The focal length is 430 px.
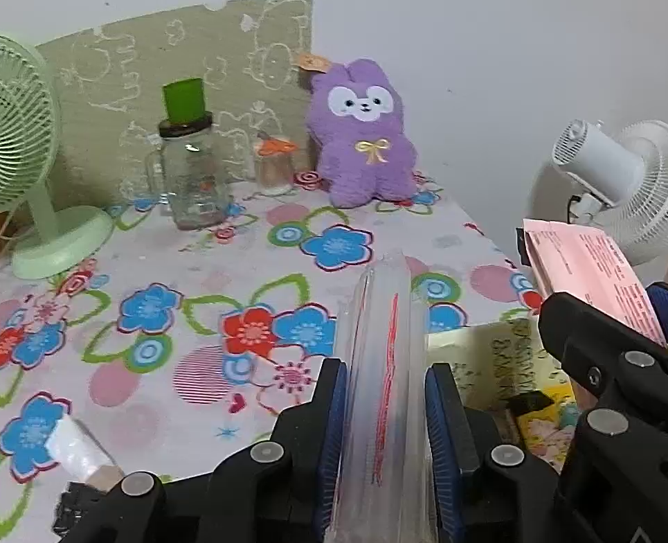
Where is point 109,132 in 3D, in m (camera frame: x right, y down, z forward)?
(-0.350, -0.208, 0.566)

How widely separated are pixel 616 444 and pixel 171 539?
8.0 centimetres

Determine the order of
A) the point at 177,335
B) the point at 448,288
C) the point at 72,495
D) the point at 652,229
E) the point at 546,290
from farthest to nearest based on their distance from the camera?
1. the point at 652,229
2. the point at 448,288
3. the point at 177,335
4. the point at 72,495
5. the point at 546,290

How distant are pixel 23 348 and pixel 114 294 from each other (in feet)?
0.419

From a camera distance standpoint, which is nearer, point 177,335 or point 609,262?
point 609,262

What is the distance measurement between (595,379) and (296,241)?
0.430 meters

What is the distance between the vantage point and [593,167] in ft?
1.919

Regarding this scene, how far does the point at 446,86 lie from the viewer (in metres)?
0.640

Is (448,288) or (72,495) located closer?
(72,495)

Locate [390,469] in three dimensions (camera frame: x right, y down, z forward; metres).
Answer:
(0.013, 0.049, 0.097)

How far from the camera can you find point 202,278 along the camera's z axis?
0.449 meters

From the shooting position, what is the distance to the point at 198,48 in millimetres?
532

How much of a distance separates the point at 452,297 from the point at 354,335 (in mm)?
293

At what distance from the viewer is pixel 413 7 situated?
21.82 inches

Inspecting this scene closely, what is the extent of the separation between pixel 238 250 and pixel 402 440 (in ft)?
1.357

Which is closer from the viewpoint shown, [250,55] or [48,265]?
[48,265]

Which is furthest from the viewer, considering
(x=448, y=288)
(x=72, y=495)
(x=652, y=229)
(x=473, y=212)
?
(x=473, y=212)

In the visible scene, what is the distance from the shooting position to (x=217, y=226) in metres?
0.540

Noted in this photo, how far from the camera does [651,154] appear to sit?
0.566 meters

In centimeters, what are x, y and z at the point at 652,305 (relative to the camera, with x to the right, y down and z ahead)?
(10.8, 1.2, 11.6)

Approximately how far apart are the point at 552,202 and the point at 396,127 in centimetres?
47.2

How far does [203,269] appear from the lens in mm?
462

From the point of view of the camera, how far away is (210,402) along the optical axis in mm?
313
